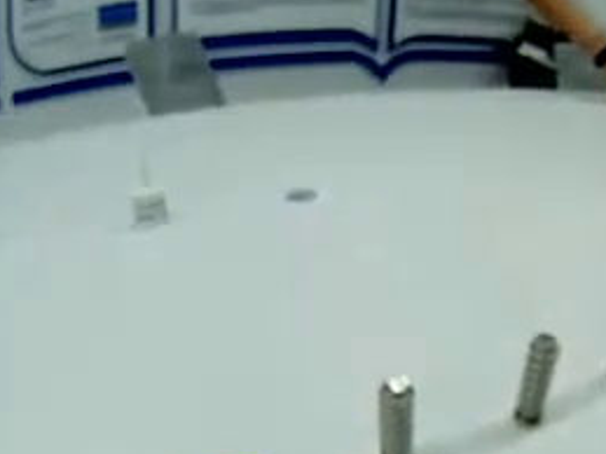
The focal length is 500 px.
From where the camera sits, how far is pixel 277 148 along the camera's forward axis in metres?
0.75

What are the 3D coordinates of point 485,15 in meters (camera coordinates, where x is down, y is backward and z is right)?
(-1.141, -2.344, 0.899)

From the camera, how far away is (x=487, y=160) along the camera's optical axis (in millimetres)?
665

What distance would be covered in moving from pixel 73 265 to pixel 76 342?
128 mm

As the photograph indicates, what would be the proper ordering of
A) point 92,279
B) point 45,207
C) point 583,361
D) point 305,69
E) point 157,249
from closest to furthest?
point 583,361 → point 92,279 → point 157,249 → point 45,207 → point 305,69

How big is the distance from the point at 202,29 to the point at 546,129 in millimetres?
1656

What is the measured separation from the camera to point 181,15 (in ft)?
6.52

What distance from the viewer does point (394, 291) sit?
375 mm

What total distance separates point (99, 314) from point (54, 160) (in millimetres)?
528

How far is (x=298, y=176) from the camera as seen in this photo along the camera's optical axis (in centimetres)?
62.5

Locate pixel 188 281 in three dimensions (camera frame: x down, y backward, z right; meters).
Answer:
(0.044, -0.410, -0.098)

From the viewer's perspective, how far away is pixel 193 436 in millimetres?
260

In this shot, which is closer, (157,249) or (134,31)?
(157,249)

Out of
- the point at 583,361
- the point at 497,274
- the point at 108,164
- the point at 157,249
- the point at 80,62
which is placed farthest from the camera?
the point at 80,62

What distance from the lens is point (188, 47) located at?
155.3 cm

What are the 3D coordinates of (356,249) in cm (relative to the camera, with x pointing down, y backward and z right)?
(2.0, -44.4, 4.8)

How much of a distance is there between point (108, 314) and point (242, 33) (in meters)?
1.96

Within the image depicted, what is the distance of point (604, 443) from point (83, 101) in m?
2.25

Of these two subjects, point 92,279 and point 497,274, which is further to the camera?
point 92,279

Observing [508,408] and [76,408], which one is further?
[76,408]

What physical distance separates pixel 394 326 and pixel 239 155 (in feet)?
1.50

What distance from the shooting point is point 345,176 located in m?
0.62

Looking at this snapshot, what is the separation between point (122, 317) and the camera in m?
0.37
